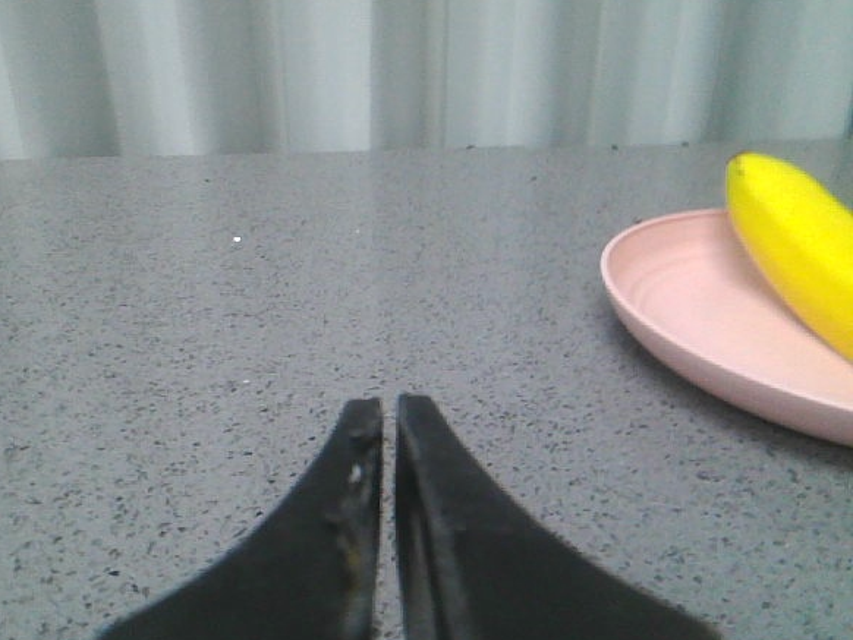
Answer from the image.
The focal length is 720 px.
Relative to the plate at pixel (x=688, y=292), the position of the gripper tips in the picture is lower.
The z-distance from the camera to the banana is 0.313 meters.
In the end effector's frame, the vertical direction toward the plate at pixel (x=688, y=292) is down.
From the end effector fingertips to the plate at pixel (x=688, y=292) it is 0.276 meters.
